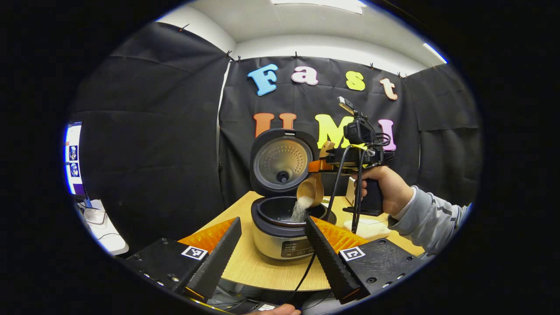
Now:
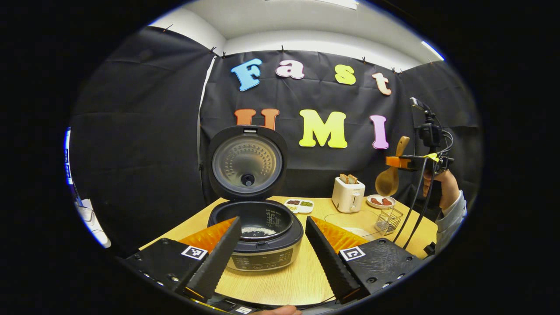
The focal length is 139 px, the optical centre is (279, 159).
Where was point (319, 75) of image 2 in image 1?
[331, 81]
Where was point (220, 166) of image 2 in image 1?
[259, 166]
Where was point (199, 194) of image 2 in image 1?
[218, 195]
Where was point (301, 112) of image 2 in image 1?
[316, 116]
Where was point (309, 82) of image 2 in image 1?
[323, 88]
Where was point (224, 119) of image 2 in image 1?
[243, 122]
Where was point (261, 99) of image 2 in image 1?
[278, 104]
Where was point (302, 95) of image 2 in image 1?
[317, 100]
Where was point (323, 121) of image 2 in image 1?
[337, 125]
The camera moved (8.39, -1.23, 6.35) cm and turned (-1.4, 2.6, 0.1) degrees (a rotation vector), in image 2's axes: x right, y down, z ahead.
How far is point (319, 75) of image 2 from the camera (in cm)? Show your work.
Same point in image 1: (331, 81)
Lens distortion: too large to triangulate
Depth ≈ 89.4 cm
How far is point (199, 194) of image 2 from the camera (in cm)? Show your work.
Same point in image 1: (218, 195)
Lens distortion: too large to triangulate
Depth ≈ 92.9 cm
